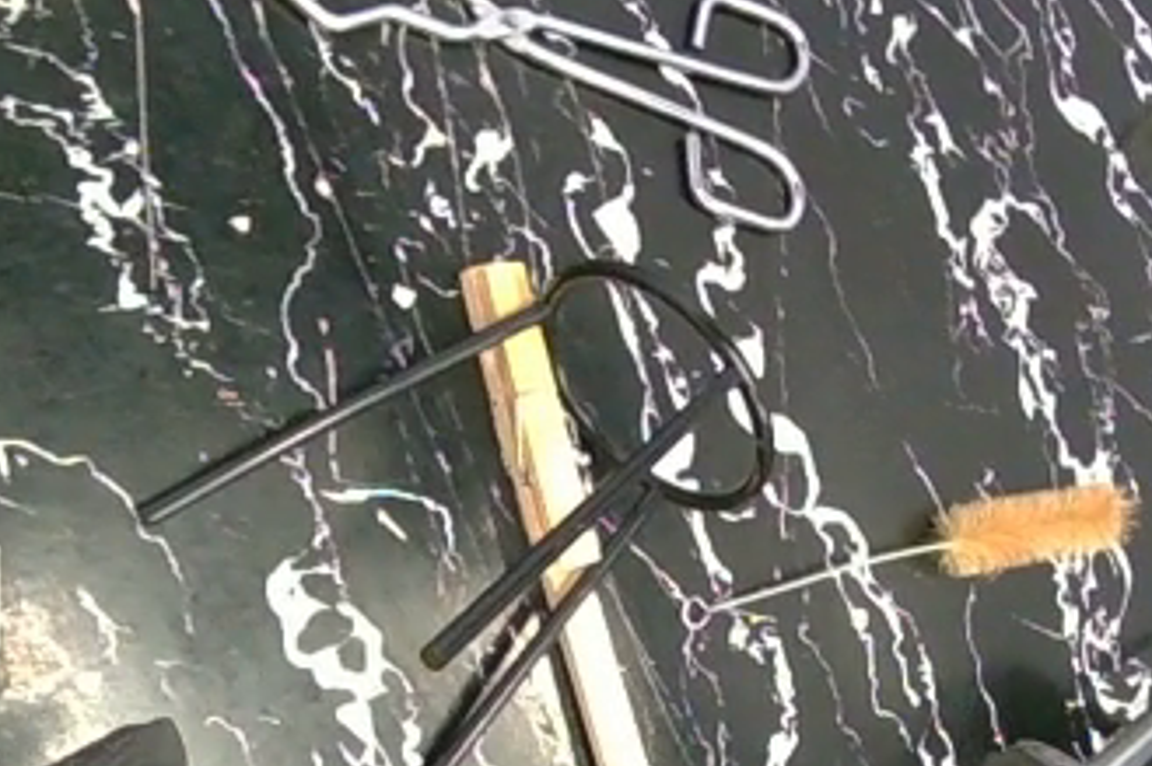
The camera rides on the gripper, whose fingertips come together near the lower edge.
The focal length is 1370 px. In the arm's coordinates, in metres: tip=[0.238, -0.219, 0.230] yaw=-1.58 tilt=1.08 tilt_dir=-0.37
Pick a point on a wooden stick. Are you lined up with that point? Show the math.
Wooden stick: pixel (498, 292)
Going straight down, the gripper lands at: (91, 739)
Error right in the image ≈ 0.099 m
Error up in the image ≈ 0.126 m
Image right, in the arm's axes = (cos(yaw), sin(yaw)) = (cos(-1.58), sin(-1.58)) = (-0.009, -1.000)
Image up, in the arm's axes = (-sin(yaw), cos(yaw)) = (1.000, -0.009)
Move = error right × image right + error up × image up = 0.099 × (-0.009, -1.000) + 0.126 × (1.000, -0.009) = (0.125, -0.100) m
New position = tip + move = (0.238, -0.219) + (0.125, -0.100) = (0.363, -0.319) m
Distance to move = √(0.125² + (-0.100)²) = 0.160 m
Lined up (within 0.02 m)? 0.160 ≥ 0.02, so no
